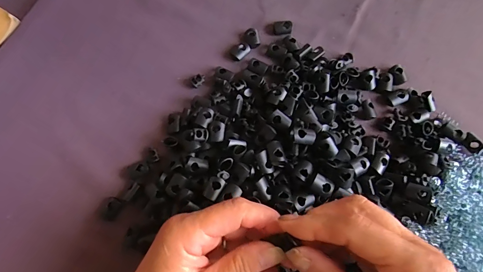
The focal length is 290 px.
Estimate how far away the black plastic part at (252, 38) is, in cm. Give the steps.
Opposite edges: (251, 28), (251, 48)
True size ≈ 2.3 cm
Size in pixels = 48 - 28 = 20 px
Depth = focal length × true size / size in pixels = 290 × 2.3 / 20 = 33.4 cm
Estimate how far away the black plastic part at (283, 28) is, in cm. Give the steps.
Opposite edges: (272, 29), (292, 26)
True size ≈ 2.3 cm
Size in pixels = √((292 - 272)² + (29 - 26)²) = 20 px
Depth = focal length × true size / size in pixels = 290 × 2.3 / 20 = 33.4 cm
